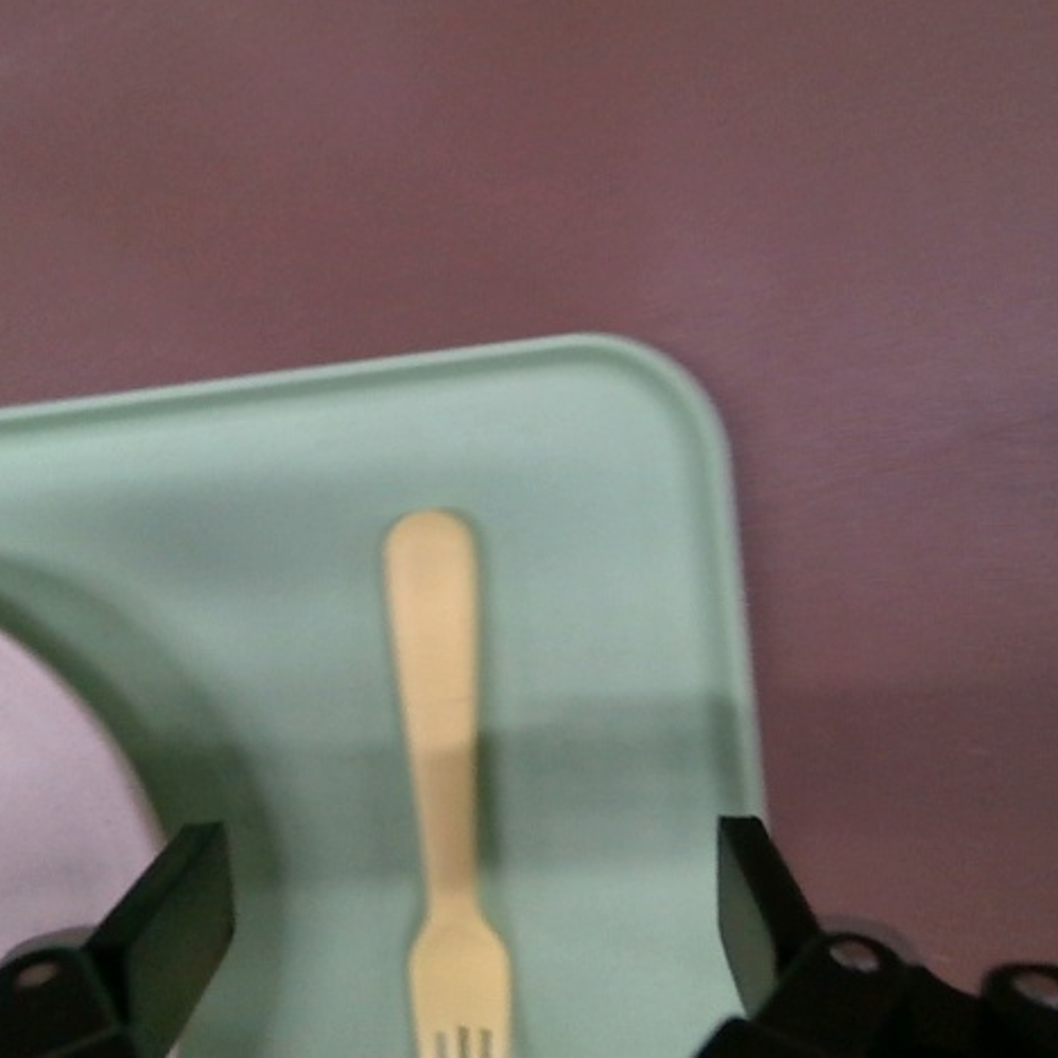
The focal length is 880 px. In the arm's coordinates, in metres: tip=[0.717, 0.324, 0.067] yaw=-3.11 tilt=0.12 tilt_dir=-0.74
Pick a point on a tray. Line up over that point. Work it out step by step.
Tray: pixel (177, 543)
Going straight down, the gripper lands at: (509, 744)
Gap right in the image ≈ -0.086 m
Gap up in the image ≈ 0.053 m
Image right, in the arm's axes = (cos(yaw), sin(yaw)) = (cos(-3.11), sin(-3.11)) = (-1.000, -0.032)
Image up, in the arm's axes = (-sin(yaw), cos(yaw)) = (0.032, -1.000)
Move = gap right × image right + gap up × image up = -0.086 × (-1.000, -0.032) + 0.053 × (0.032, -1.000) = (0.088, -0.050) m
Target = tip + move = (0.717, 0.324) + (0.088, -0.050) = (0.805, 0.274) m
Distance to move = √(0.088² + (-0.050)²) = 0.101 m
Already lined up (within 0.02 m)? 0.101 ≥ 0.02, so no
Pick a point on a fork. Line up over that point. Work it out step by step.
Fork: pixel (460, 968)
Going straight down, the gripper lands at: (509, 744)
Gap right in the image ≈ -0.014 m
Gap up in the image ≈ -0.059 m
Image right, in the arm's axes = (cos(yaw), sin(yaw)) = (cos(-3.11), sin(-3.11)) = (-1.000, -0.032)
Image up, in the arm's axes = (-sin(yaw), cos(yaw)) = (0.032, -1.000)
Move = gap right × image right + gap up × image up = -0.014 × (-1.000, -0.032) + (-0.059) × (0.032, -1.000) = (0.012, 0.059) m
Target = tip + move = (0.717, 0.324) + (0.012, 0.059) = (0.729, 0.383) m
Distance to move = √(0.012² + 0.059²) = 0.060 m
Already lined up (within 0.02 m)? 0.060 ≥ 0.02, so no
